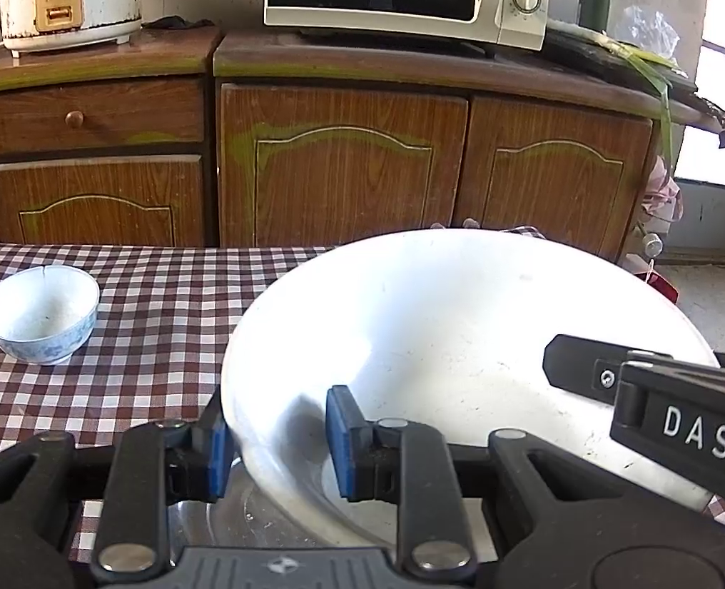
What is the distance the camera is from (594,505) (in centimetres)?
7.3

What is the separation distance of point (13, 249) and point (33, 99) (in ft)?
0.748

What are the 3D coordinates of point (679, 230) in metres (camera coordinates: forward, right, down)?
(1.804, 1.249, -0.233)

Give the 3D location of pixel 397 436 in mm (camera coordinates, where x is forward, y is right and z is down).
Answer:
(107, 8, 29)

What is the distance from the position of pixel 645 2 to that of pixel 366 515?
5.047 feet

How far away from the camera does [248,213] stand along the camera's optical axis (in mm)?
797

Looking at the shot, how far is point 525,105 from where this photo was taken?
76.9 cm

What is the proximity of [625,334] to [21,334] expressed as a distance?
54.2 centimetres

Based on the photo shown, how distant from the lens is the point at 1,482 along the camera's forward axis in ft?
0.237

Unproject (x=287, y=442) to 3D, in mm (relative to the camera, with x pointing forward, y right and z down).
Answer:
(142, -20, 41)

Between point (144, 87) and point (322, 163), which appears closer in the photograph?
point (144, 87)

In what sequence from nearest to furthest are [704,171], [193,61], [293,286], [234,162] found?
[293,286] < [193,61] < [234,162] < [704,171]

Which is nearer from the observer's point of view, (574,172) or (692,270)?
(574,172)

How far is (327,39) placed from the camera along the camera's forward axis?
2.605 ft

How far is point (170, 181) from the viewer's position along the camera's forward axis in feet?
2.482

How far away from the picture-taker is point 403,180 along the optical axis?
0.806m

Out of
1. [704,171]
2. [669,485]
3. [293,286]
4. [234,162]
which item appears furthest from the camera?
[704,171]

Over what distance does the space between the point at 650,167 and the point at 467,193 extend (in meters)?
0.379

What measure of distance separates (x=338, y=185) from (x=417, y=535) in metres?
0.753

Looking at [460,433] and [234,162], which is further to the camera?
[234,162]

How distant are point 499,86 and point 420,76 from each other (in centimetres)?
12.7

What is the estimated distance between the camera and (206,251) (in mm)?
712

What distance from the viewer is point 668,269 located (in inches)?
69.89
